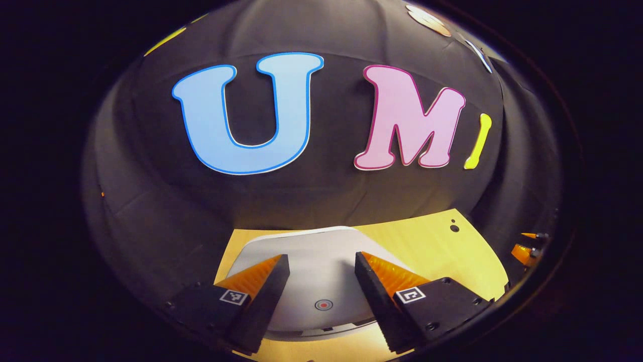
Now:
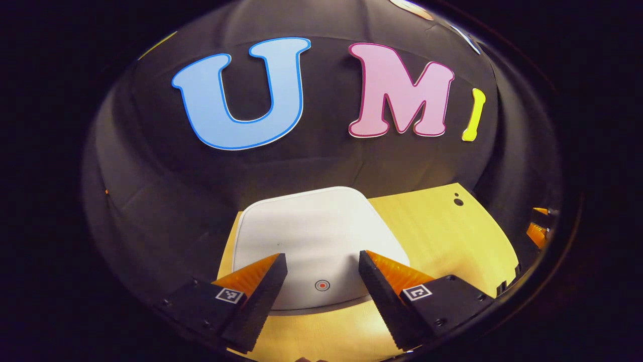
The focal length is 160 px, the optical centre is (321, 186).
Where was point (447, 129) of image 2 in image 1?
[451, 159]
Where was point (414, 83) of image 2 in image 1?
[425, 112]
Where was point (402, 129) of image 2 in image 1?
[407, 162]
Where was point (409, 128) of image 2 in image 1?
[414, 161]
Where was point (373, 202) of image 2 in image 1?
[372, 231]
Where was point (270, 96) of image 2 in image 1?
[275, 120]
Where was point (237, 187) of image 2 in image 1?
[234, 209]
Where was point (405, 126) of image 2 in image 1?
[411, 159]
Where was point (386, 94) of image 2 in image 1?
[395, 125]
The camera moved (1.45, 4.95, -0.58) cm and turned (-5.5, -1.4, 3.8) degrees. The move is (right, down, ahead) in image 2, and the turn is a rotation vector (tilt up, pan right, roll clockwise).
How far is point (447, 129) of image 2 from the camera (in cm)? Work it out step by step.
Match in image 1: (451, 159)
Lens distortion: too large to triangulate
Estimated depth ≈ 40.5 cm
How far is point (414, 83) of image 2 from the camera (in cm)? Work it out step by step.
Match in image 1: (425, 112)
Lens distortion: too large to triangulate
Estimated depth ≈ 29.3 cm
